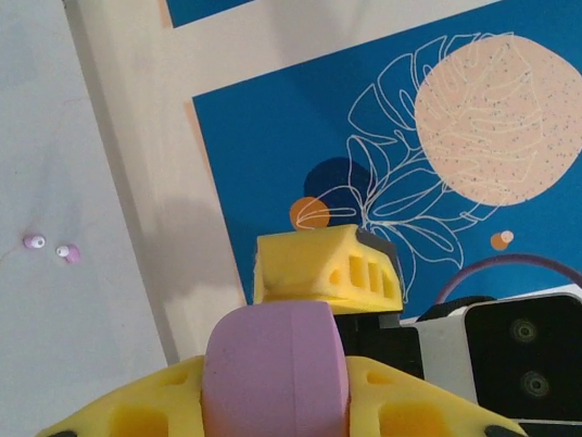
Between the point at (286, 378) and the point at (84, 289), the one closer to the camera is the point at (286, 378).
Between the point at (121, 403) and the point at (47, 403), the one closer to the camera is the point at (121, 403).
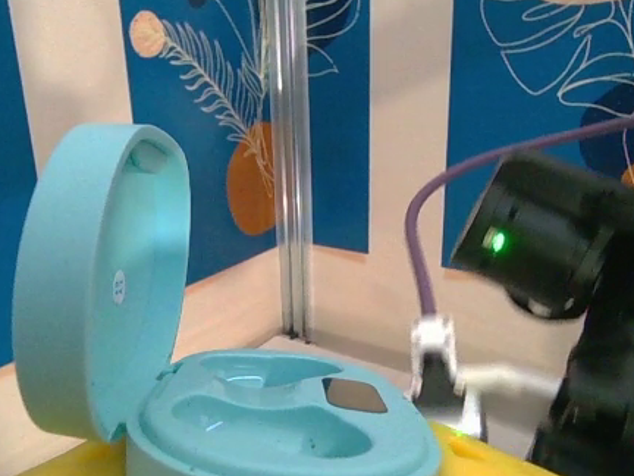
Between the point at (576, 3) and the point at (404, 94), the one closer to the camera is the point at (576, 3).
Between the point at (113, 447) and the point at (618, 15), the one closer to the camera is the point at (113, 447).
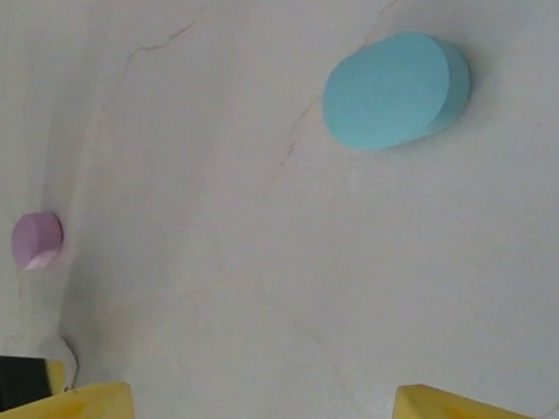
Between the point at (196, 77) and the point at (512, 237), the one closer to the camera is the point at (512, 237).
Between the point at (16, 148) and the point at (187, 294), the one closer to the camera is the point at (187, 294).
